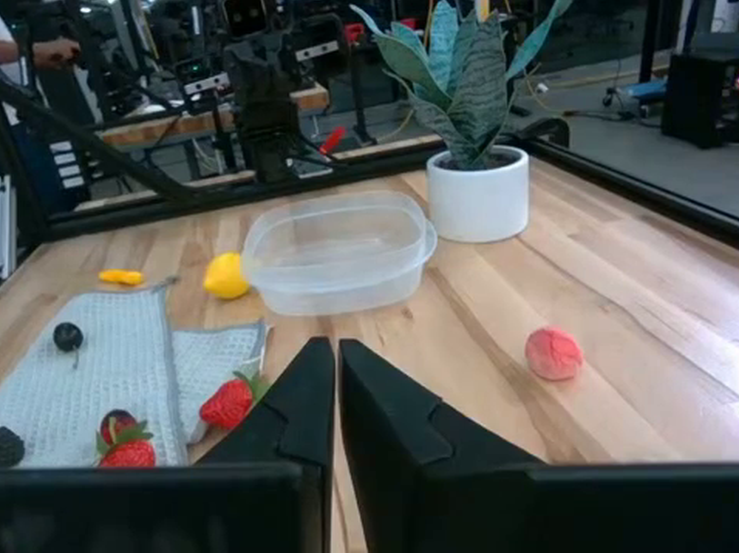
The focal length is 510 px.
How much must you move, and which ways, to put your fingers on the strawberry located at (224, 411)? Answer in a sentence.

The end effector reaches the strawberry located at (224, 411) with its fingertips after moving 2.2 in to the left, 5.1 in down and 6.3 in forward.

